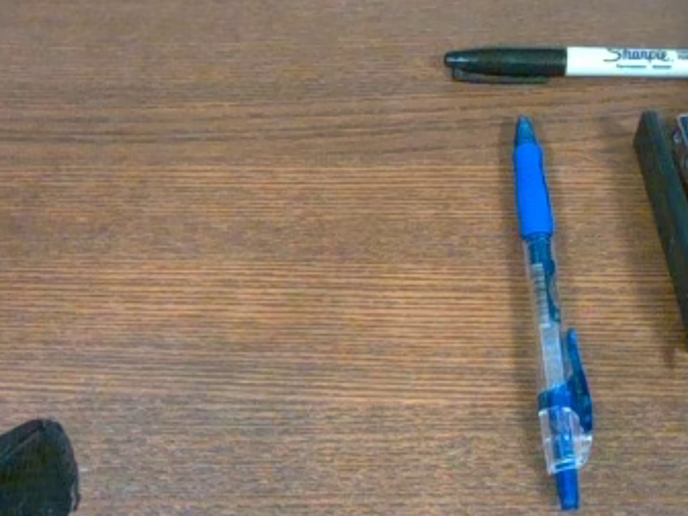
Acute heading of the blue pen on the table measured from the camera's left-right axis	88 deg
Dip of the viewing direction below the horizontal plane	59 deg
